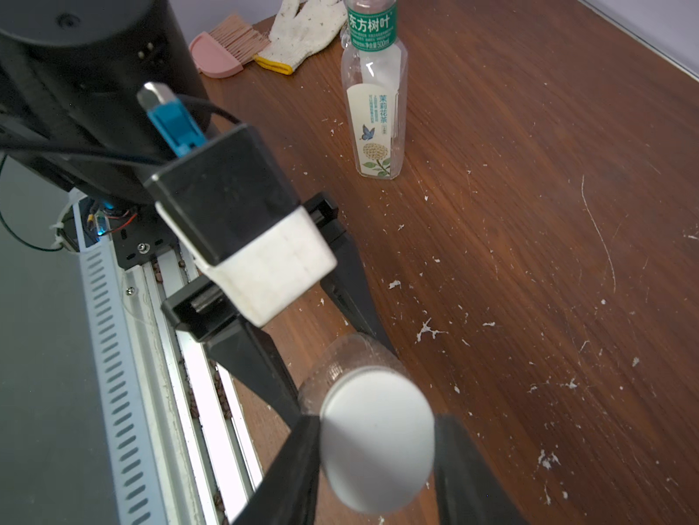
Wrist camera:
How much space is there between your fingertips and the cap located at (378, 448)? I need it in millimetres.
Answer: 7 millimetres away.
